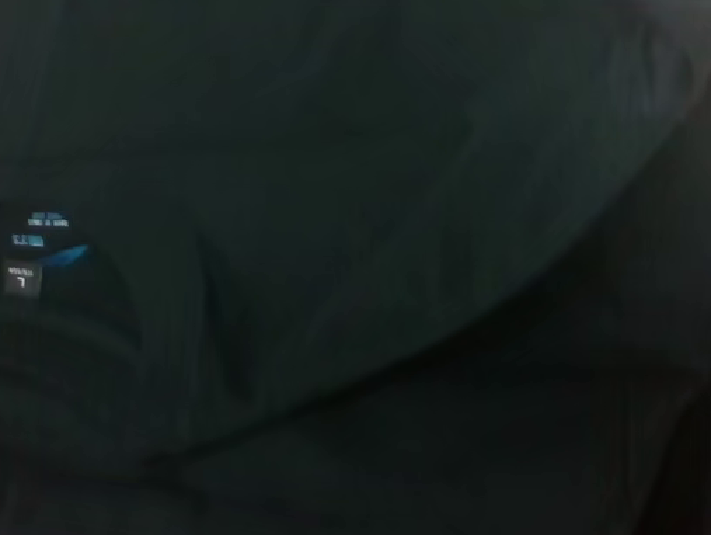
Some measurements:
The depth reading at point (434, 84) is twenty-eight centimetres.
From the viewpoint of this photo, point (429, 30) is twenty-nine centimetres away.
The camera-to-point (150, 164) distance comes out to thirty-three centimetres.
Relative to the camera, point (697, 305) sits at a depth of twenty-two centimetres.
